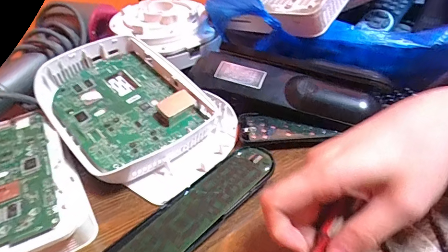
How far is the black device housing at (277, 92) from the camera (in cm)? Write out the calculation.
Endpoints: (188, 72), (381, 108)
Actual size ≈ 21.5 cm
Size in pixels = √((381 - 188)² + (108 - 72)²) = 196 px
Focal length ≈ 330 px
Depth = focal length × actual size / size in pixels = 330 × 21.5 / 196 = 36.2 cm
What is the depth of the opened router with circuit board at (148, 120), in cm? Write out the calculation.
Endpoints: (46, 61), (203, 174)
Actual size ≈ 20.5 cm
Size in pixels = √((203 - 46)² + (174 - 61)²) = 193 px
Depth = focal length × actual size / size in pixels = 330 × 20.5 / 193 = 35.1 cm
